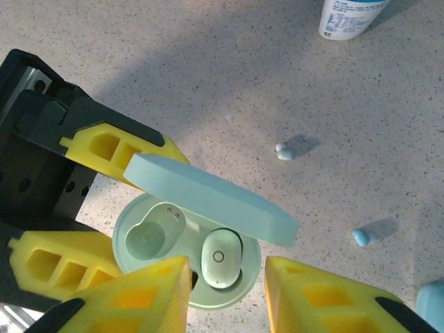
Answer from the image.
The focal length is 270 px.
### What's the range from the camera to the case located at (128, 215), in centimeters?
Approx. 10.4 cm

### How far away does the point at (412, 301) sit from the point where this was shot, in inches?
Approx. 12.6 in

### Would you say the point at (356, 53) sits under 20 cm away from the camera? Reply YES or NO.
NO

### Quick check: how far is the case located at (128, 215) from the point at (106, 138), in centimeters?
Approx. 3.4 cm

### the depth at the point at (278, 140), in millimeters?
Approx. 369 mm

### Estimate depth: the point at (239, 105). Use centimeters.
Approx. 38.3 cm

